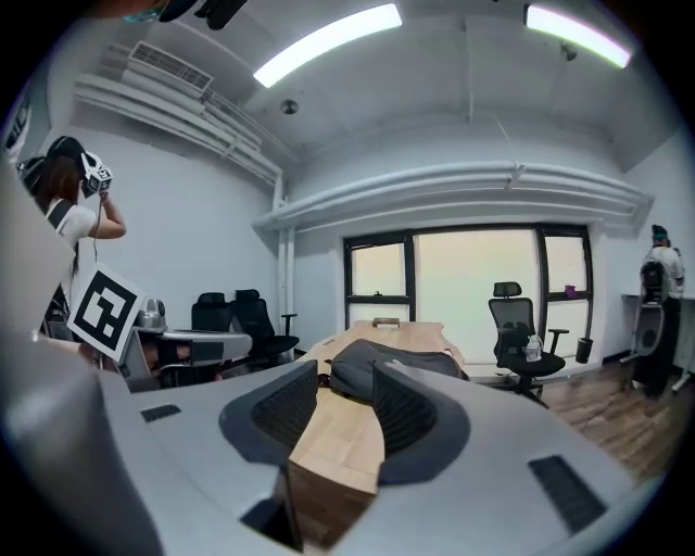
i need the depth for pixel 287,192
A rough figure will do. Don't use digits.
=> Two hundred twenty-five centimetres
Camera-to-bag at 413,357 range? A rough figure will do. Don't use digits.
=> Fifty-nine centimetres
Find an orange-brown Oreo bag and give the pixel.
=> No orange-brown Oreo bag in this image
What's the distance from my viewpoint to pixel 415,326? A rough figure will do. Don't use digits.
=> One hundred twenty-two centimetres
